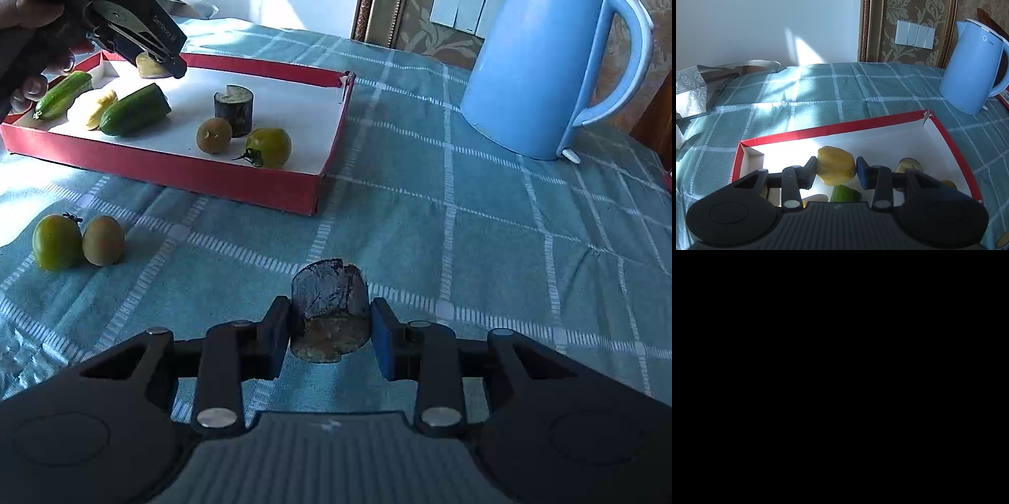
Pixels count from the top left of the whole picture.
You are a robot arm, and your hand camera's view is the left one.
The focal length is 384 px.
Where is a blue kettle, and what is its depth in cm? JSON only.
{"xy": [542, 59], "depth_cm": 34.3}
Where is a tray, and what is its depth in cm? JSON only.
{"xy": [231, 186], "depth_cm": 25.7}
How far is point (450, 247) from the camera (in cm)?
26.8
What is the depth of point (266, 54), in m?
0.501
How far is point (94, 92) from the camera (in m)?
0.311
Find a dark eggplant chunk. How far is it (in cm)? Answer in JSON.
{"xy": [234, 111], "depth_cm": 30.9}
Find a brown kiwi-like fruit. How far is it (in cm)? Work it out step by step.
Location: (213, 135)
Edges: (195, 136), (231, 136)
Size in pixels = 231 - 195 = 36 px
Actual size ≈ 2.9 cm
Distance from the camera = focal length * actual size / size in pixels = 384 * 2.9 / 36 = 30.9 cm
